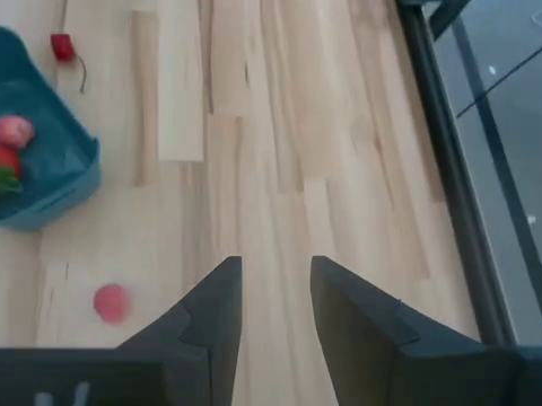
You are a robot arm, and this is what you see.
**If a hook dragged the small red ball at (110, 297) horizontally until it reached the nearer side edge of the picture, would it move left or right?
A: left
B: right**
A: left

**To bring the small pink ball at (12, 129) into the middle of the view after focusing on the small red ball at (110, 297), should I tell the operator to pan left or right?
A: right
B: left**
B: left

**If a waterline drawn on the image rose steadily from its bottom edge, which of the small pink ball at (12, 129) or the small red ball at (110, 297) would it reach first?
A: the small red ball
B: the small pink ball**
A: the small red ball

